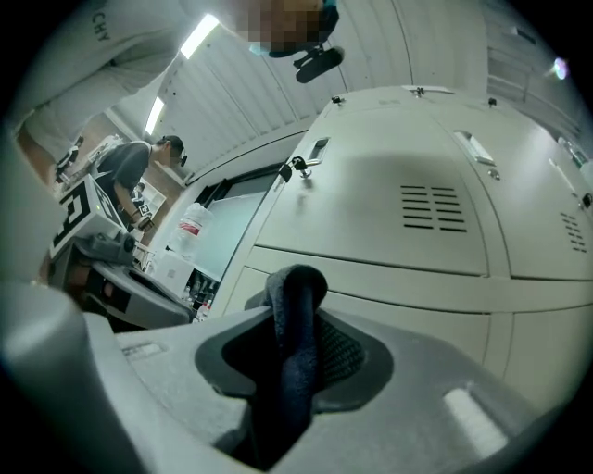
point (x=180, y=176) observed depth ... 3.124 m.
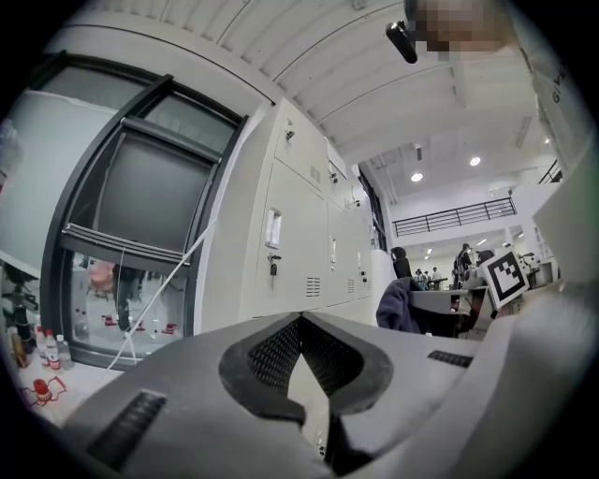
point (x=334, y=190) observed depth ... 0.680 m.
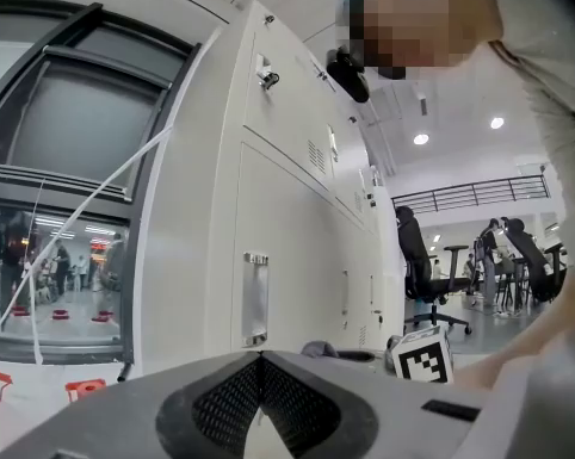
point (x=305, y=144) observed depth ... 0.383 m.
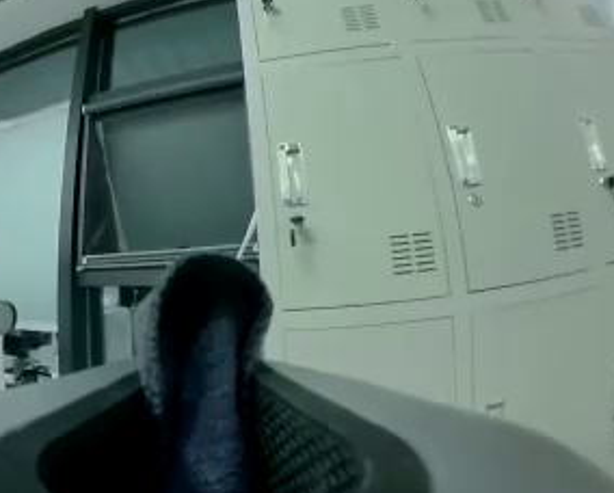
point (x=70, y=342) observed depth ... 1.161 m.
